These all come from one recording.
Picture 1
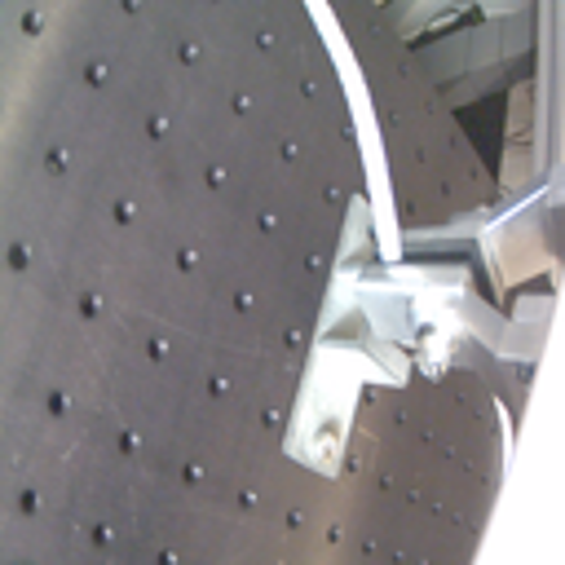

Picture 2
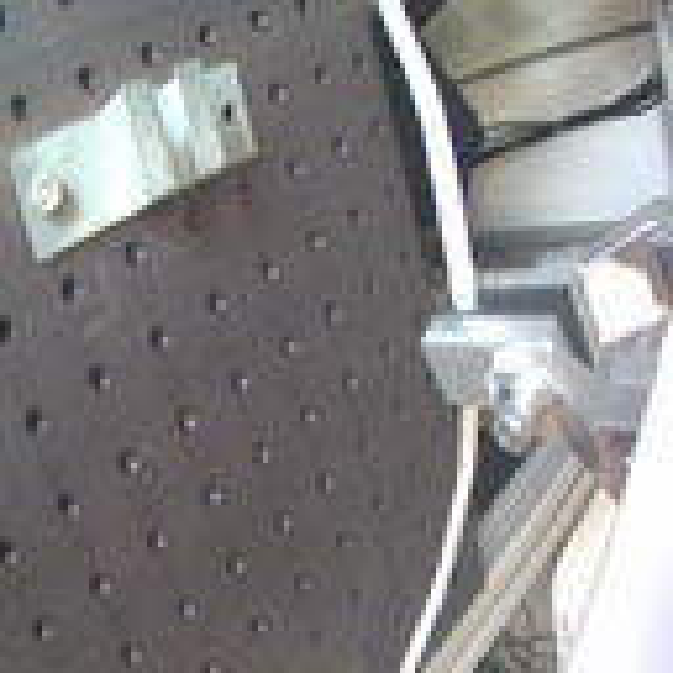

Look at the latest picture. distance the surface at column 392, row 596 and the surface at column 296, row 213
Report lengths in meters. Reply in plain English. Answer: As the crow flies, the surface at column 392, row 596 to the surface at column 296, row 213 is 0.152 metres.
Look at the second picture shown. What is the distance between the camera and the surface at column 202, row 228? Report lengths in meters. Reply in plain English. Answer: The photo places the surface at column 202, row 228 at a depth of 0.202 metres.
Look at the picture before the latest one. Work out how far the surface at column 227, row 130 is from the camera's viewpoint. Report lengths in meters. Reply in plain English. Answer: Seen from the camera, the surface at column 227, row 130 lies at a depth of 0.164 metres.
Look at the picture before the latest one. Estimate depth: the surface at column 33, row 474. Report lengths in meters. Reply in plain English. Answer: From where the picture was taken, the surface at column 33, row 474 is about 0.121 metres away.
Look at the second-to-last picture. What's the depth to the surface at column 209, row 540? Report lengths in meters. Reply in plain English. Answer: The distance between the camera and the surface at column 209, row 540 comes out to 0.155 metres.
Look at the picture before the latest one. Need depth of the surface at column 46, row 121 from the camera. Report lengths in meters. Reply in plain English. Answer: In camera coordinates, the surface at column 46, row 121 has a depth of 0.126 metres.
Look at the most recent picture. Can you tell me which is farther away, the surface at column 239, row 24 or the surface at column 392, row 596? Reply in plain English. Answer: Of the surface at column 239, row 24 and the surface at column 392, row 596, the one sitting further away is the surface at column 392, row 596.
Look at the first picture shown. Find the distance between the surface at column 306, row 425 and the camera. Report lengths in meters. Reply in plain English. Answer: From where the picture was taken, the surface at column 306, row 425 is about 0.178 metres away.
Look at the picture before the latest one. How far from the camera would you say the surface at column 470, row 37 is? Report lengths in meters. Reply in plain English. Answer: The surface at column 470, row 37 appears at a camera distance of 0.736 metres.
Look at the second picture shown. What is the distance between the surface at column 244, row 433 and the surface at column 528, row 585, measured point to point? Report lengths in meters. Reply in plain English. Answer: From the surface at column 244, row 433 to the surface at column 528, row 585 it is 0.270 metres.
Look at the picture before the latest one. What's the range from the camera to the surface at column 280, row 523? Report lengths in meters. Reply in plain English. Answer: The surface at column 280, row 523 lies at roughly 0.173 metres from the camera.
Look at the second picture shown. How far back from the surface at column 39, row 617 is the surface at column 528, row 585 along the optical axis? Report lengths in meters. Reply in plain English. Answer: How much farther the surface at column 528, row 585 is than the surface at column 39, row 617 from the camera: 0.214 metres.
